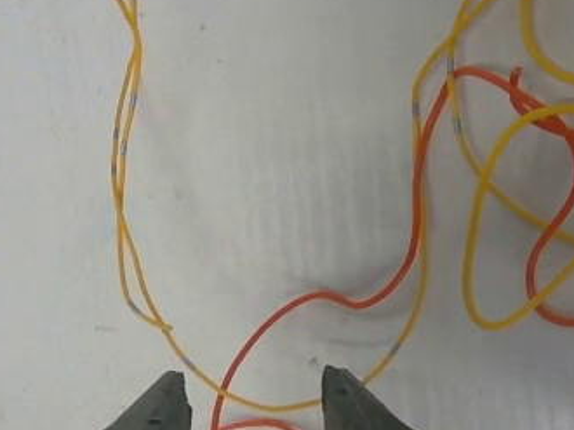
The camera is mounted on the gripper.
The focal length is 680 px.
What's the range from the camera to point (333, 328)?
7.5 in or so.
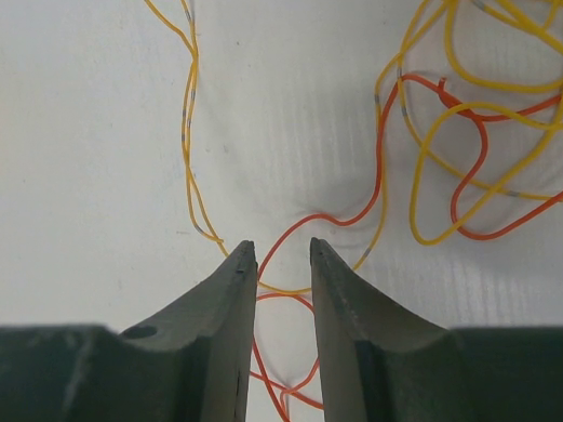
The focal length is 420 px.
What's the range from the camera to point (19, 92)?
11.7 in or so.
